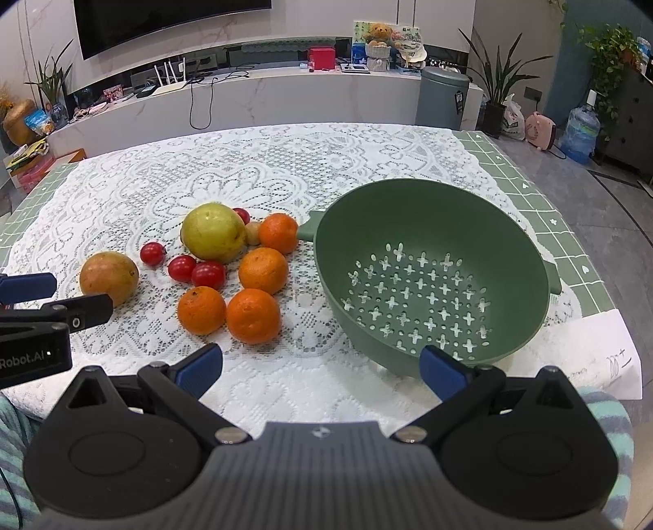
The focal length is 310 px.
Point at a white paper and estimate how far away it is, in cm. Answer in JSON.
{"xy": [567, 345], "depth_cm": 24.4}
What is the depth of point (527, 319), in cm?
19.7
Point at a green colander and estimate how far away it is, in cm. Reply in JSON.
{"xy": [420, 263], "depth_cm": 31.9}
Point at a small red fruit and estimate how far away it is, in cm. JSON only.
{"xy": [180, 269], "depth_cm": 28.9}
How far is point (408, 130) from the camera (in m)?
0.565
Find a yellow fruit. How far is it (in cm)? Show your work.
Position in the image: (214, 232)
Edges: (194, 255), (232, 210)
Apparent span = √((232 − 194)² + (255 − 210)²) = 59 px
Actual span ≈ 5.9 cm
Depth = focal length × actual span / apparent span = 310 × 5.9 / 59 = 31.0 cm
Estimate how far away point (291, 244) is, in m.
0.312
